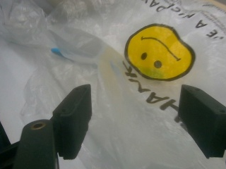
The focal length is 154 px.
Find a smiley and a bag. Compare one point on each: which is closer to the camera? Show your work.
Smiley: at (158, 52), depth ≈ 22.9 cm
Bag: at (142, 116), depth ≈ 19.5 cm
Compare the depths: 19.5 < 22.9
Answer: bag
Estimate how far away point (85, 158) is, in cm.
16.5
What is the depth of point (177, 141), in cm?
17.3
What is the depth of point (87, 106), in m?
0.09
